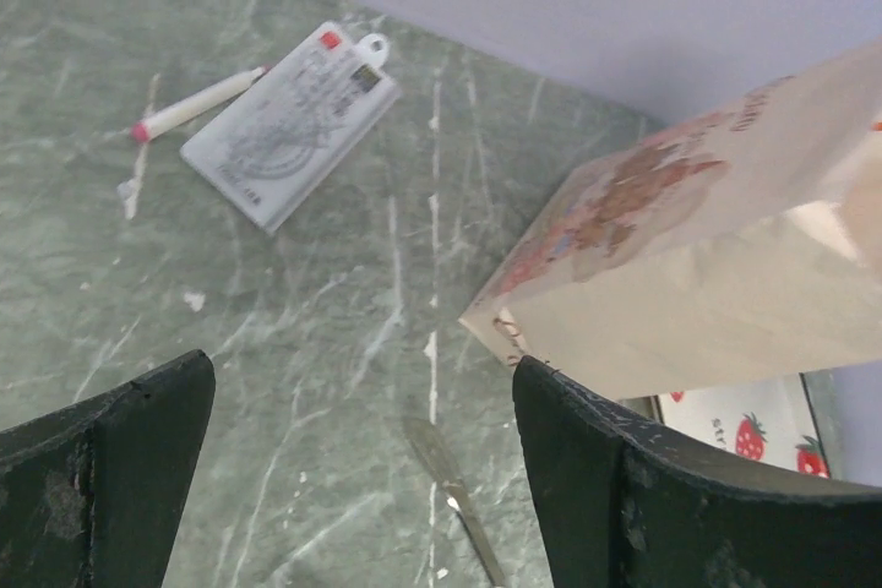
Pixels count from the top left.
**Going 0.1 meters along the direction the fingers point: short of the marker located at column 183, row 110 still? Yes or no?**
yes

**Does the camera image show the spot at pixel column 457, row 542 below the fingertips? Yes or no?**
yes

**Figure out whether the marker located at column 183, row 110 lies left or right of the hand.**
left

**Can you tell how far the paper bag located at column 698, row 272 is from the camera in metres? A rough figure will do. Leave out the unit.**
0.24

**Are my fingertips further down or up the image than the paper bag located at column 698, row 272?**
down

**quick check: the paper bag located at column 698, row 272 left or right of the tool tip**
right

